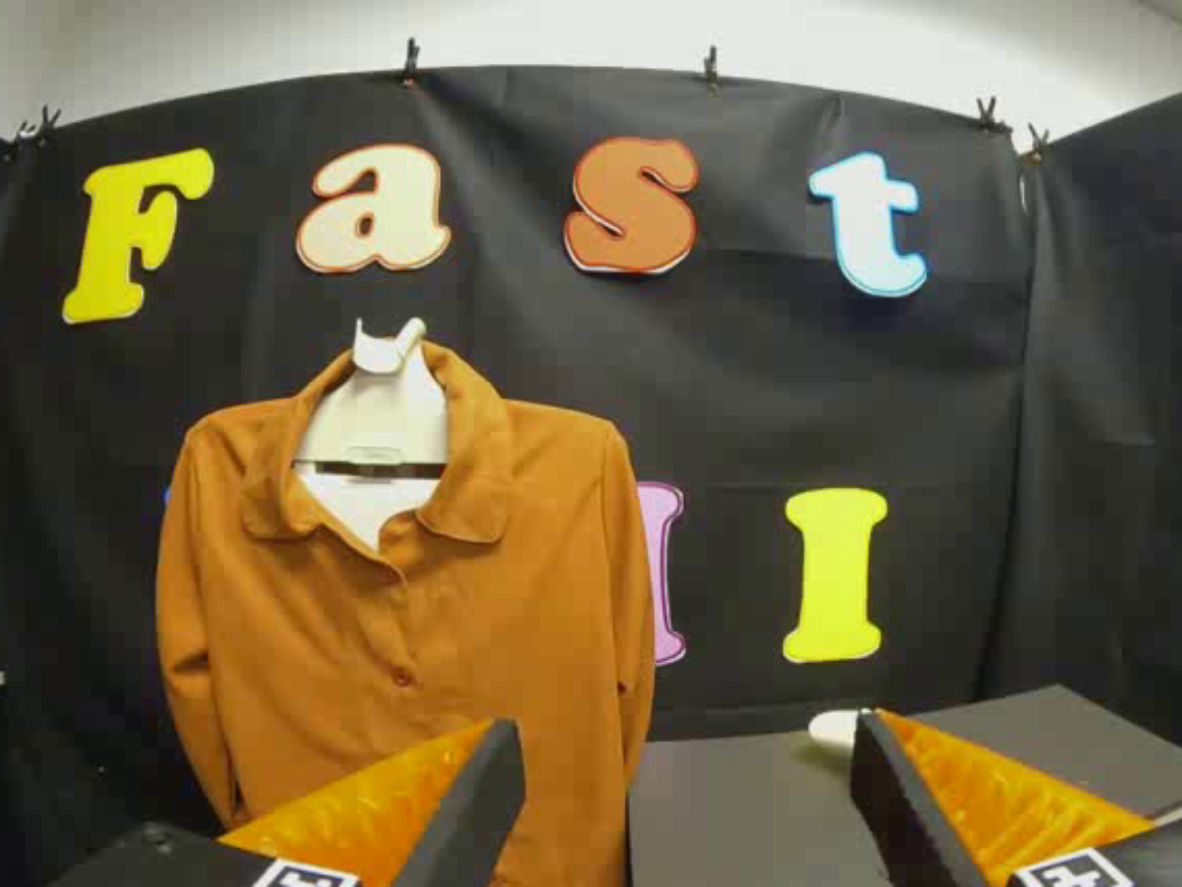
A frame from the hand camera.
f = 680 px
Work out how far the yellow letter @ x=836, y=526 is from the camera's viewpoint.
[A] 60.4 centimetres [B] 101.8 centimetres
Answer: [B]
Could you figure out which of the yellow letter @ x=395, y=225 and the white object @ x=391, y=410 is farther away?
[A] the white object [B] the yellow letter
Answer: [B]
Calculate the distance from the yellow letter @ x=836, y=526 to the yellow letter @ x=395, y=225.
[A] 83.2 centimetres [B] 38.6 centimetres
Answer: [A]
